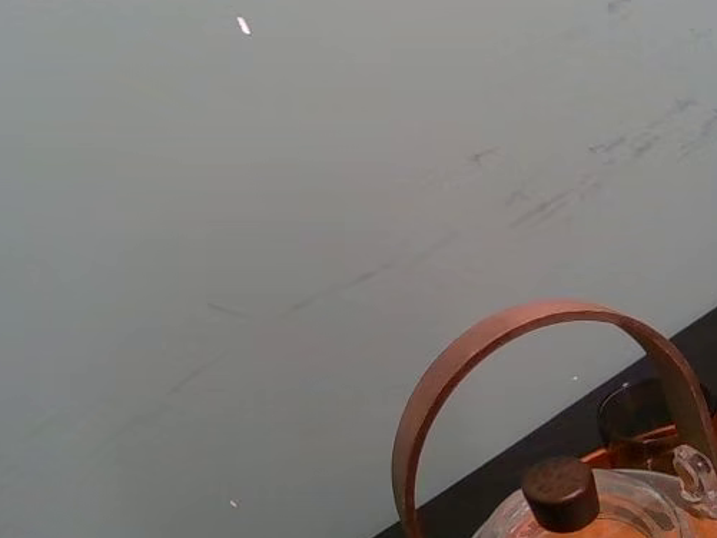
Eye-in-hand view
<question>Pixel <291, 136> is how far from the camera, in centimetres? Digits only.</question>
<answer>37.3</answer>
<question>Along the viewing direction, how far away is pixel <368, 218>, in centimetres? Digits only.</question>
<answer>39.0</answer>
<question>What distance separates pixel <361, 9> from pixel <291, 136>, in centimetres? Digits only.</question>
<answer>9.2</answer>
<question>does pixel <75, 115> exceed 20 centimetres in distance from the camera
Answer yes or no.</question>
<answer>Yes</answer>
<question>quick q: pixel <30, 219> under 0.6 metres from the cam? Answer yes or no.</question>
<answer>Yes</answer>
